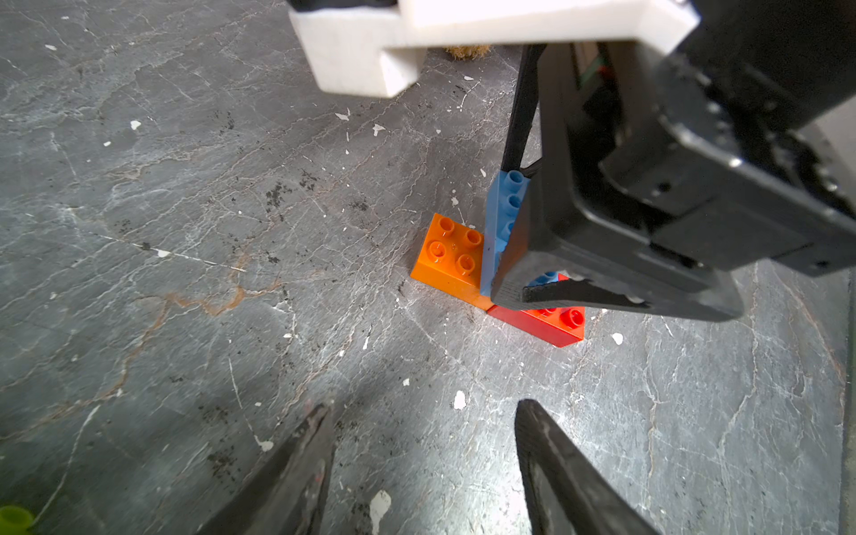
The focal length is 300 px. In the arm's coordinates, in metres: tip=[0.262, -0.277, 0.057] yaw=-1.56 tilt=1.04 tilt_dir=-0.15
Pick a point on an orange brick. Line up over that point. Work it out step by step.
Orange brick: at (447, 268)
Where the gripper would land: (401, 432)
Offset right in the picture: about 0.018 m
Offset up in the picture: about 0.068 m
Picture right, in the arm's axes = (cos(yaw), sin(yaw)) = (cos(-1.56), sin(-1.56)) = (0.011, -1.000)
Picture up, in the arm's axes = (-sin(yaw), cos(yaw)) = (1.000, 0.011)
Move = offset right * picture right + offset up * picture up = 0.018 * (0.011, -1.000) + 0.068 * (1.000, 0.011) = (0.068, -0.017) m
Goal = tip + move = (0.262, -0.277) + (0.068, -0.017) = (0.330, -0.294) m
Distance to move = sqrt(0.068^2 + (-0.017)^2) = 0.070 m
Lined up to begin with (within 0.02 m)? 0.070 >= 0.02, so no
